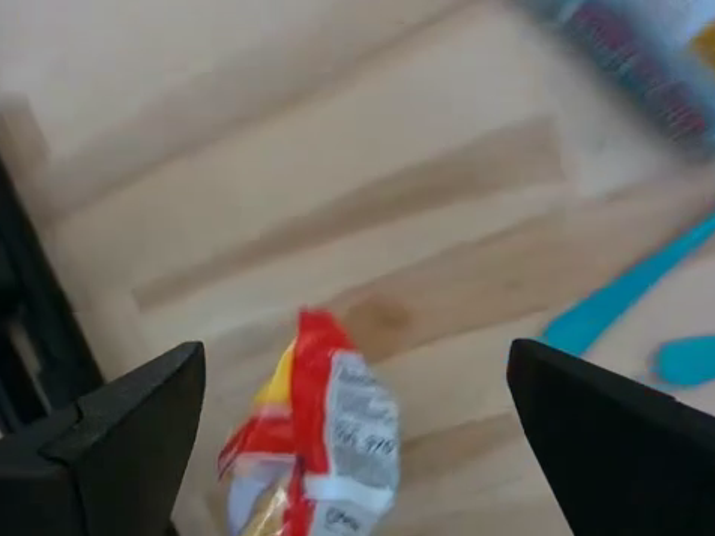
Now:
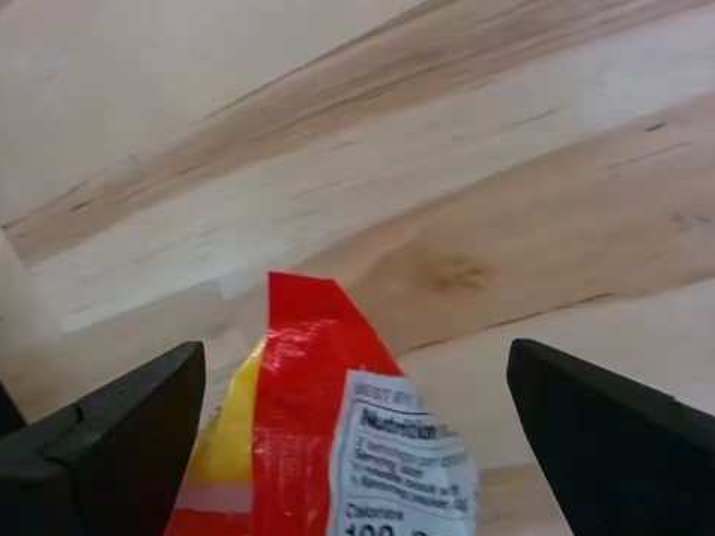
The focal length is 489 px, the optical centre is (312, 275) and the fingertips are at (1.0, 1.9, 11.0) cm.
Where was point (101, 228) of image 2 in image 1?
[191, 291]
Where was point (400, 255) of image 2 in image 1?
[363, 306]
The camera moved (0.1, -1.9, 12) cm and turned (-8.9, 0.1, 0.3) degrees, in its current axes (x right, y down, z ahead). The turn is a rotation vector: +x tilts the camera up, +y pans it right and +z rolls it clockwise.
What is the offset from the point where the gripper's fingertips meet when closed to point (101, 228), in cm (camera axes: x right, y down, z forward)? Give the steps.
Same point in image 1: (191, 291)
Lens distortion: small
Corrected for the turn = (191, 291) rotated by (8.9, -0.1, -0.3) degrees = (189, 215)
Disparity in x = 189 − 101 = 88 px
Pixels from centre = 189 − 312 = -123 px
Depth = (focal length × move right − pixels from centre × move ahead) / disparity = (489 × 0.1 − (-123) × 12) / 88 = (48.9 − (-1476)) / 88 = 1524.9 / 88 = 17.3 cm
Right of the camera = (x − centre x) × depth / focal length = (101 − 312) × 17.3 / 489 = -7.5 cm
Down from the camera = (y − centre y) × depth / focal length = (228 − 275) × 17.3 / 489 = -1.7 cm
From the fingertips = (right, down, depth) − fingertips = (-7.5, -1.7, 17.3) − (1.0, 1.9, 11.0) = (-8.5, -3.6, 6.3) cm
Between the fingers? no
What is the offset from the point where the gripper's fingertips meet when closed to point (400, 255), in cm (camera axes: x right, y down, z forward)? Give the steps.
Same point in image 1: (363, 306)
Lens distortion: small
Corrected for the turn = (363, 306) rotated by (8.9, -0.1, -0.3) degrees = (362, 230)
Disparity in x = 362 − 400 = -38 px
Pixels from centre = 362 − 312 = 50 px
Depth = (focal length × move right − pixels from centre × move ahead) / disparity = (489 × 0.1 − 50 × 12) / (-38) = (48.9 − 600) / (-38) = -551.1 / (-38) = 14.5 cm
Right of the camera = (x − centre x) × depth / focal length = (400 − 312) × 14.5 / 489 = 2.6 cm
Down from the camera = (y − centre y) × depth / focal length = (255 − 275) × 14.5 / 489 = -0.6 cm
From the fingertips = (right, down, depth) − fingertips = (2.6, -0.6, 14.5) − (1.0, 1.9, 11.0) = (1.6, -2.5, 3.5) cm
Between the fingers? no
